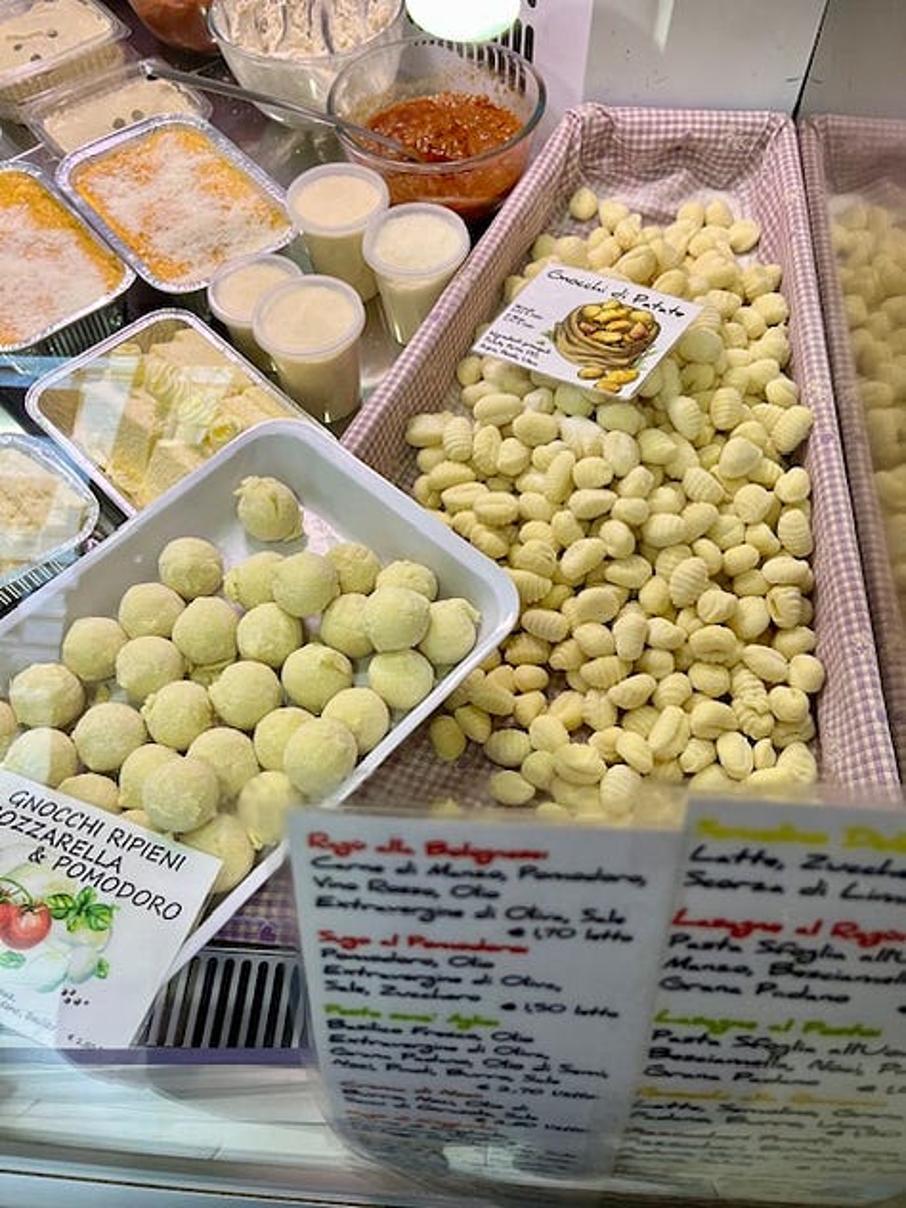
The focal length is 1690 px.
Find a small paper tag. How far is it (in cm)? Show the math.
Location: (587, 329)
Edges: (488, 329), (685, 329)
Apparent size = 685 - 488 = 197 px
Actual size: about 12.3 cm
Depth = focal length * actual size / apparent size = 1690 * 12.3 / 197 = 105.5 cm
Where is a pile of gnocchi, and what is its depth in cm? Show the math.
Location: (637, 538)
Edges: (625, 819), (683, 205)
Apparent size = sqrt((683 - 625)^2 + (819 - 205)^2) = 617 px
Actual size: about 37.1 cm
Depth = focal length * actual size / apparent size = 1690 * 37.1 / 617 = 101.6 cm
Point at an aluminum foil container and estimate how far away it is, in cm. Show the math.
Location: (129, 400)
Edges: (41, 427), (266, 381)
Apparent size = sqrt((266 - 41)^2 + (427 - 381)^2) = 230 px
Actual size: about 14.2 cm
Depth = focal length * actual size / apparent size = 1690 * 14.2 / 230 = 104.3 cm
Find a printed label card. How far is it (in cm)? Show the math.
Location: (478, 983)
Edges: (291, 830), (627, 1105)
Apparent size = sqrt((627 - 291)^2 + (1105 - 830)^2) = 434 px
Actual size: about 17.5 cm
Depth = focal length * actual size / apparent size = 1690 * 17.5 / 434 = 68.1 cm
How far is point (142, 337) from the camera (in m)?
1.081
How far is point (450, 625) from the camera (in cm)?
90.0
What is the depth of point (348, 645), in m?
0.910
